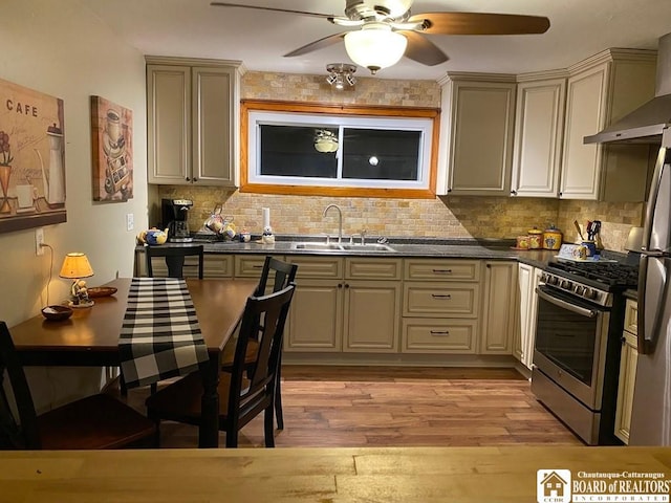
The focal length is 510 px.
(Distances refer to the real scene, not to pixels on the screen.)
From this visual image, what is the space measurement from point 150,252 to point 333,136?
75.1 inches

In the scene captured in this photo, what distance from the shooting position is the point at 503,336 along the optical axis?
12.8ft

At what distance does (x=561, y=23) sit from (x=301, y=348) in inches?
105

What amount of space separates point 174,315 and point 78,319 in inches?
15.6

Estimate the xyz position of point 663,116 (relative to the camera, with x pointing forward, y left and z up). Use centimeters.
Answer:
(270, -174, 72)

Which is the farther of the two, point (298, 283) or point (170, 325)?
point (298, 283)

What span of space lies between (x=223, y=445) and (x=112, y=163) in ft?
5.91

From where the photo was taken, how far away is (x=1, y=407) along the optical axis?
1.52 metres

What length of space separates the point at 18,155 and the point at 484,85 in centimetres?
324

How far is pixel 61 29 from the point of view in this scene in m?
2.49

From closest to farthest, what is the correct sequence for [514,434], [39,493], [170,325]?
[39,493] < [170,325] < [514,434]

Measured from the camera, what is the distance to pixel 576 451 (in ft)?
3.15

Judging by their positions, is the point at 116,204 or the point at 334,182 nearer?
the point at 116,204

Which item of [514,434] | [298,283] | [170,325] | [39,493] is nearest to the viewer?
[39,493]

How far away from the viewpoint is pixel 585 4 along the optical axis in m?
2.49

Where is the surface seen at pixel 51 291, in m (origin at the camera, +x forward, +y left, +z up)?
(2.47, 1.38, -0.20)

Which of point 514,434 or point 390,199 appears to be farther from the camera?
point 390,199

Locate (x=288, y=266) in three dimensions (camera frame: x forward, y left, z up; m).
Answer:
(2.73, 0.25, -0.08)

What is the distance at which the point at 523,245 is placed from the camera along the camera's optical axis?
4223mm

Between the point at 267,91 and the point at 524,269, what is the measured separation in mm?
2468

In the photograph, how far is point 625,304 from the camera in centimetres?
260

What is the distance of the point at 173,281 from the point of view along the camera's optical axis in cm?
296

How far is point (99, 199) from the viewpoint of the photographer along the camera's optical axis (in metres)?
2.95
